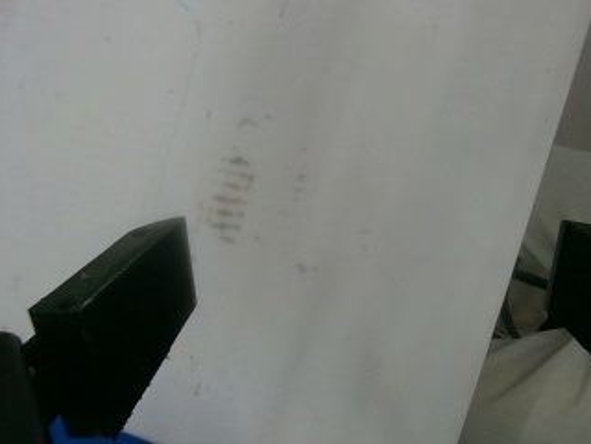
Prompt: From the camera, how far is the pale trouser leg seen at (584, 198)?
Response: Its depth is about 40.8 cm.

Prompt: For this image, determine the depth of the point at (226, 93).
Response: Approximately 34.4 cm.

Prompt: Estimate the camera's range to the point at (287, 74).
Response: Maybe 33.4 cm.

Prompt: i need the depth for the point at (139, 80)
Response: Its depth is about 35.8 cm.

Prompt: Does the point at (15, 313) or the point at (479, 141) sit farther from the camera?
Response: The point at (15, 313) is the farther one.

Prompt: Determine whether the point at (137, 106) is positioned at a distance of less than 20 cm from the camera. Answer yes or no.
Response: no

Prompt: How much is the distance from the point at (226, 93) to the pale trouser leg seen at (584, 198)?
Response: That's roughly 38.6 cm.

